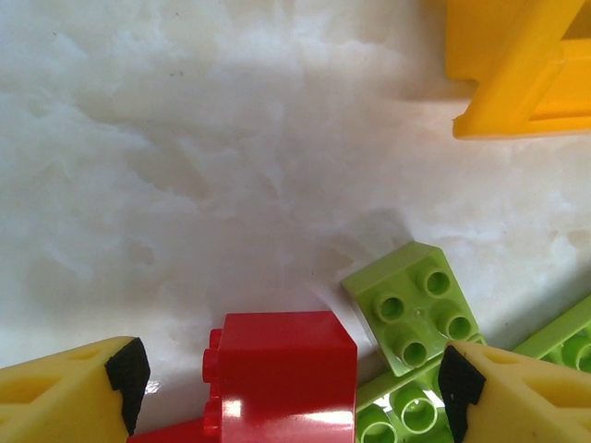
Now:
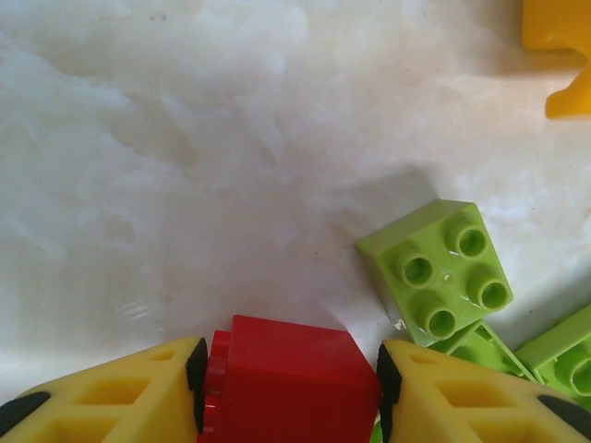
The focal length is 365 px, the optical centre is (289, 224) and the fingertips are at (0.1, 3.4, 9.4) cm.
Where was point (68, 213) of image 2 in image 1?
[97, 240]
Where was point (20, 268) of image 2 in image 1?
[54, 288]
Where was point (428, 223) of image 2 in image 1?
[399, 267]
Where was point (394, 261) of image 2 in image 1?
[372, 300]
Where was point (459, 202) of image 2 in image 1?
[427, 246]
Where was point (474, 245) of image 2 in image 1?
[441, 284]
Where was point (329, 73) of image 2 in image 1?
[322, 117]
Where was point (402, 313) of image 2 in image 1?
[380, 344]
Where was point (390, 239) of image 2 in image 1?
[368, 280]
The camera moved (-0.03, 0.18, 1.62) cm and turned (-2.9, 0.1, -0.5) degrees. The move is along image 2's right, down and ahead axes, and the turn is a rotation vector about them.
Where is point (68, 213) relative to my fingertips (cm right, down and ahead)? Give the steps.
In image 1: (97, 240)
Lens distortion: small
With the camera's turn undone = (97, 240) rotated by (2.9, -0.1, 0.5) degrees = (96, 220)
Shift in x = 96 - 68 = 28 px
Pixels from centre = 96 - 289 = -193 px
Depth = (focal length * move right - pixels from centre * move ahead) / shift = (365 * (-0.03) - (-193) * 1.62) / 28 = (-10.95 - (-312.66)) / 28 = 301.71 / 28 = 10.8 cm
Right of the camera = (x - centre x) * depth / focal length = (68 - 289) * 10.8 / 365 = -6.5 cm
Down from the camera = (y - centre y) * depth / focal length = (213 - 224) * 10.8 / 365 = -0.3 cm
From the fingertips = (right, down, depth) - fingertips = (-6.5, -0.3, 10.8) - (0.1, 3.4, 9.4) = (-6.6, -3.7, 1.4) cm
Is that point where the fingertips would close? no
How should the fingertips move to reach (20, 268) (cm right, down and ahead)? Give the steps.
In image 1: (54, 288)
Lens distortion: small
With the camera's turn undone = (54, 288) rotated by (2.9, -0.1, 0.5) degrees = (54, 267)
Shift in x = 54 - 20 = 34 px
Pixels from centre = 54 - 289 = -235 px
Depth = (focal length * move right - pixels from centre * move ahead) / shift = (365 * (-0.03) - (-235) * 1.62) / 34 = (-10.95 - (-380.7)) / 34 = 369.75 / 34 = 10.9 cm
Right of the camera: about -8.2 cm
Down from the camera: about 1.3 cm
From the fingertips = (right, down, depth) - fingertips = (-8.2, 1.3, 10.9) - (0.1, 3.4, 9.4) = (-8.3, -2.1, 1.5) cm
Is that point where the fingertips would close? no
